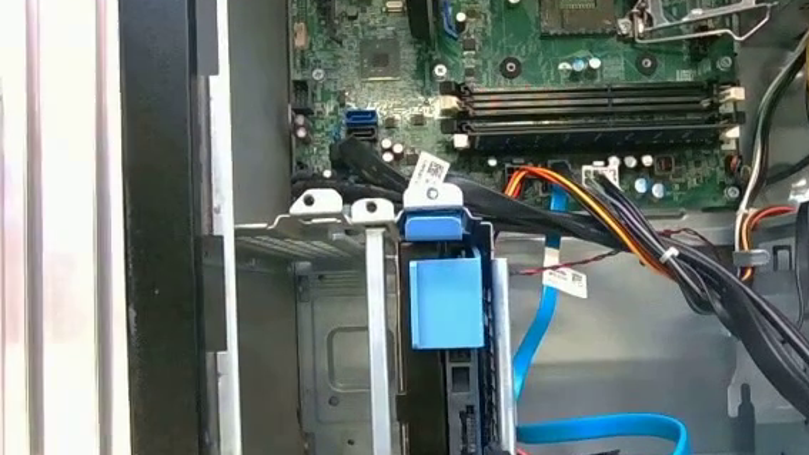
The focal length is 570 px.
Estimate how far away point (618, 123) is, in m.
0.303
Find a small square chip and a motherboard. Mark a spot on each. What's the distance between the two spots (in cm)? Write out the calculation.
Small square chip: pixel (378, 64), depth ≈ 31.0 cm
Motherboard: pixel (482, 50), depth ≈ 31.1 cm
Difference in the image plane ≈ 5.8 cm
Depth difference = 31.1 - 31.0 = 0.1 cm
Distance = √(difference in the image plane² + depth difference²) = √(5.8² + 0.1²) = 5.8 cm
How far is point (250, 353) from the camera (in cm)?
23.4
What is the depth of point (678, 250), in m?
0.255
